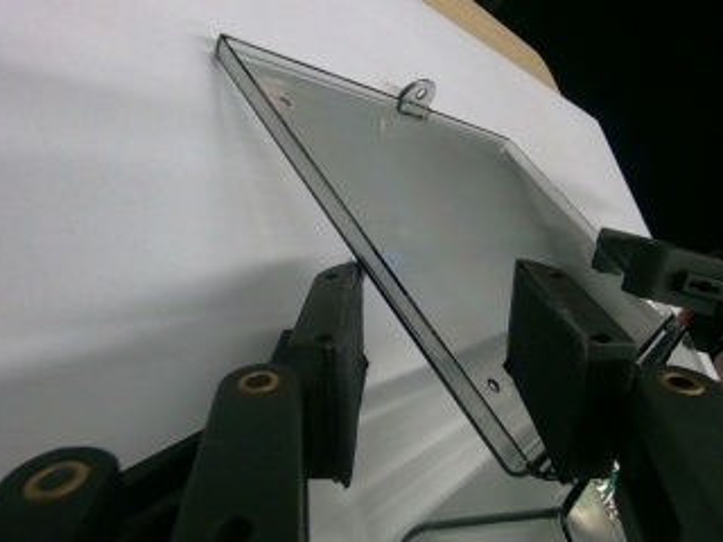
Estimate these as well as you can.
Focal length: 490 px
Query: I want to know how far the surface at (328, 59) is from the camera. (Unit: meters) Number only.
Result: 0.171
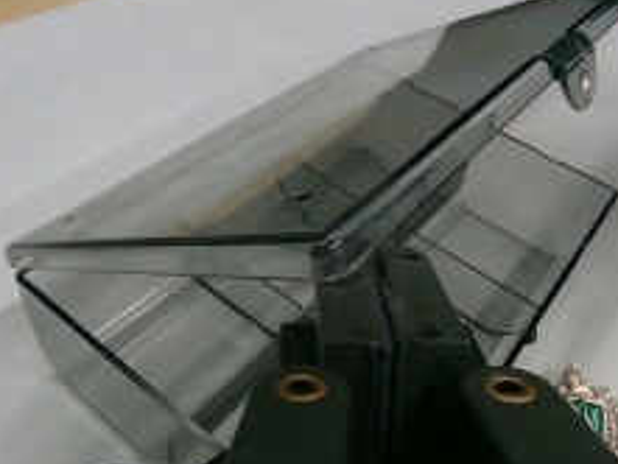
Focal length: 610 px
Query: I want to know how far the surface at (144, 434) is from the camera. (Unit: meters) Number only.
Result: 0.173
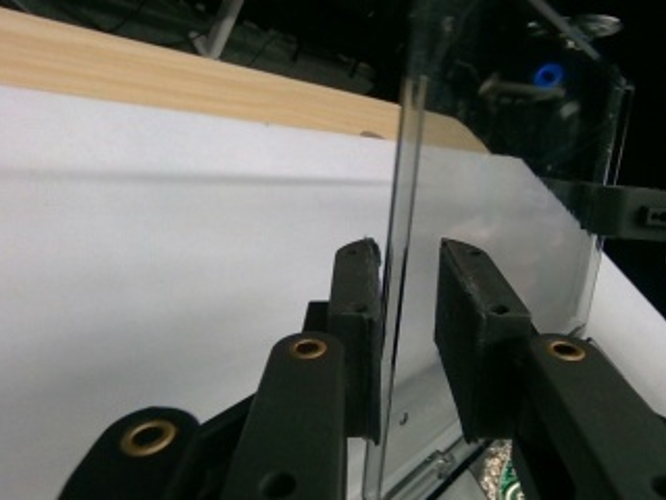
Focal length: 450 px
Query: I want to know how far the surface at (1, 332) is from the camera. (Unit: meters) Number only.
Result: 0.133
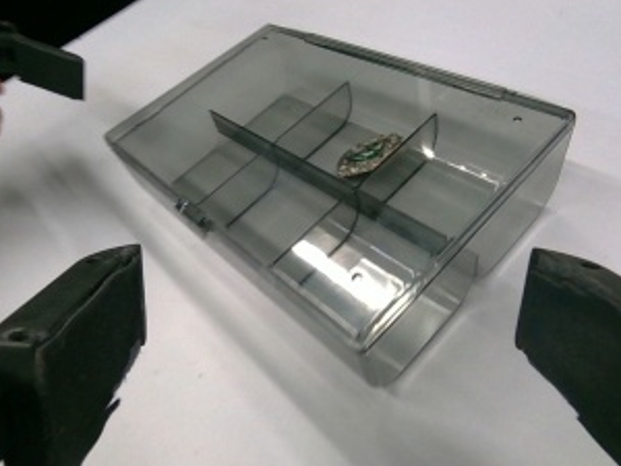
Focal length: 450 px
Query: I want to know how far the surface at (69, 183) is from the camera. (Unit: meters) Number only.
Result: 0.306
